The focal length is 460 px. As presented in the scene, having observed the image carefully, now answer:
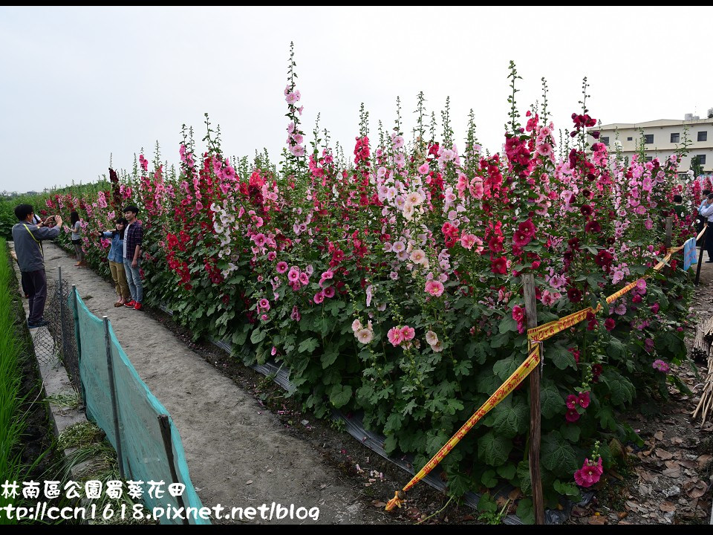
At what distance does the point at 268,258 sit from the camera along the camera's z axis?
4212 millimetres

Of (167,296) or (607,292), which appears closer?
(607,292)

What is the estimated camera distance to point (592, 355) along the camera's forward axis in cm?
305

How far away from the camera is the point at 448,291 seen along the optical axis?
3427mm

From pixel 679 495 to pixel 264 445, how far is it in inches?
117

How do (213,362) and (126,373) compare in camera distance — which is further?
(213,362)

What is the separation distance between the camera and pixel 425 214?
10.6ft

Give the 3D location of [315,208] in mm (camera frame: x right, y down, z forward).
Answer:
(-389, -556, 4347)

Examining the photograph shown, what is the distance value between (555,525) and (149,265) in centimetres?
772

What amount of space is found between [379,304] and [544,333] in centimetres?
117

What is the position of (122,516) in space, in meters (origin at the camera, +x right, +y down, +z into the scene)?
(-1.32, 1.41, 2.60)

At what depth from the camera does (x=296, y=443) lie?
382 cm

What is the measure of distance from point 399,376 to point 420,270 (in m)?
0.95

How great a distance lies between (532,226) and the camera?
9.07ft

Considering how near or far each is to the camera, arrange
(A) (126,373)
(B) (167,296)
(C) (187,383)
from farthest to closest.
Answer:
(B) (167,296) > (C) (187,383) > (A) (126,373)

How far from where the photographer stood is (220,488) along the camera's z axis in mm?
3277

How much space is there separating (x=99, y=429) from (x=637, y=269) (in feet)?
14.4

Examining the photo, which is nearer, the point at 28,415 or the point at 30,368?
the point at 28,415

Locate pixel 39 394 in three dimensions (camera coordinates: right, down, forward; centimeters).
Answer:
(-306, 122, 443)

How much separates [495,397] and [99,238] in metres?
11.1

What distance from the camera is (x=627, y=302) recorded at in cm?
385

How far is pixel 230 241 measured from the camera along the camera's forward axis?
539 centimetres

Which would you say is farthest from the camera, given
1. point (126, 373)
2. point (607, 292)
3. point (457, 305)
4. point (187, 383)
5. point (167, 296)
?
point (167, 296)
